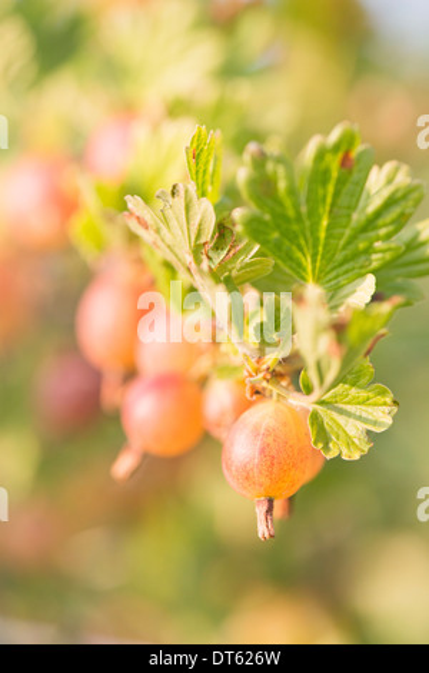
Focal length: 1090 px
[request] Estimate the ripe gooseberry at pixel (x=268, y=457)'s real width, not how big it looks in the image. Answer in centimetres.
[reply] ~1.6 cm
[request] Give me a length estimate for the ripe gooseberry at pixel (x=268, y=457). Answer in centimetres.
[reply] ~2.5 cm
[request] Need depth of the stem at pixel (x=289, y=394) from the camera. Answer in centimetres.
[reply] ~20.1 cm
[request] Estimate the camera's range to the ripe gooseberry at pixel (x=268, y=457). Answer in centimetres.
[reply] ~19.9 cm
